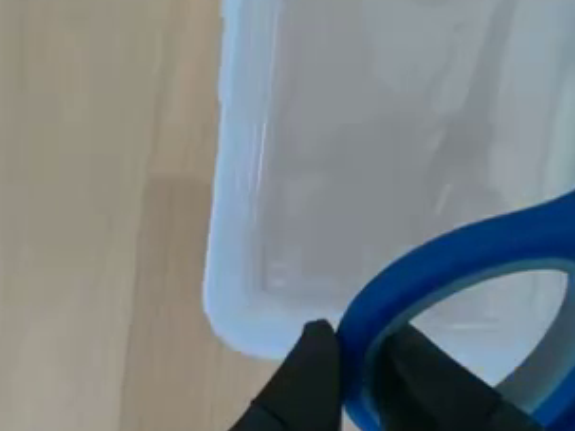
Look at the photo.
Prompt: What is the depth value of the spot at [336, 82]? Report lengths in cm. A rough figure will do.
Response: ~20 centimetres.

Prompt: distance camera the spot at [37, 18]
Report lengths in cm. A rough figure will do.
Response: ~21 centimetres.

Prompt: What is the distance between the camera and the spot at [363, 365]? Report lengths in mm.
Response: ~94 millimetres.

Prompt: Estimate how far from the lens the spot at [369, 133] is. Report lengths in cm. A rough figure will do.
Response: ~20 centimetres.

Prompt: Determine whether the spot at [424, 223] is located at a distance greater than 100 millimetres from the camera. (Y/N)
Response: Y.

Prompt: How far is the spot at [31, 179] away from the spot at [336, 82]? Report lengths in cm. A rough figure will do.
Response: ~11 centimetres.

